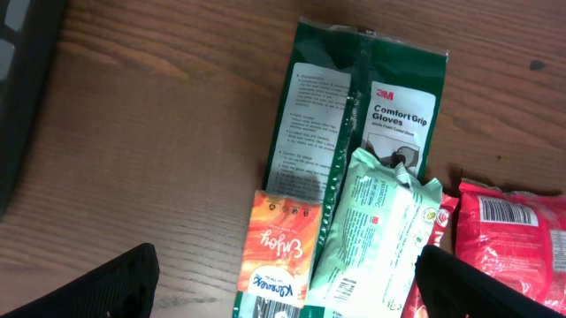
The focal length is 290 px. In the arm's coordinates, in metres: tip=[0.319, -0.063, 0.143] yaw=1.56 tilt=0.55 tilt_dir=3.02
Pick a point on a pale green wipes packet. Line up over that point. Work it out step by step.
Pale green wipes packet: pixel (387, 207)
Where the gripper would land: (272, 221)
Gap right in the image ≈ 0.085 m
Gap up in the image ≈ 0.010 m
Image right, in the arm's axes = (cos(yaw), sin(yaw)) = (cos(1.56), sin(1.56)) = (0.011, 1.000)
Image up, in the arm's axes = (-sin(yaw), cos(yaw)) = (-1.000, 0.011)
Move = gap right · image right + gap up · image up = 0.085 · (0.011, 1.000) + 0.010 · (-1.000, 0.011) = (-0.009, 0.085) m
New position = tip + move = (0.319, -0.063) + (-0.009, 0.085) = (0.310, 0.022) m
Length of the move = √((-0.009)² + 0.085²) = 0.085 m
Already lined up (within 0.02 m)? 0.085 ≥ 0.02, so no
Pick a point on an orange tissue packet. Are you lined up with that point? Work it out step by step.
Orange tissue packet: pixel (286, 216)
Where the gripper would land: (272, 221)
Gap right in the image ≈ 0.010 m
Gap up in the image ≈ 0.003 m
Image right, in the arm's axes = (cos(yaw), sin(yaw)) = (cos(1.56), sin(1.56)) = (0.011, 1.000)
Image up, in the arm's axes = (-sin(yaw), cos(yaw)) = (-1.000, 0.011)
Move = gap right · image right + gap up · image up = 0.010 · (0.011, 1.000) + 0.003 · (-1.000, 0.011) = (-0.003, 0.010) m
New position = tip + move = (0.319, -0.063) + (-0.003, 0.010) = (0.316, -0.053) m
Length of the move = √((-0.003)² + 0.010²) = 0.010 m
Lined up (within 0.02 m)? 0.010 < 0.02, so yes
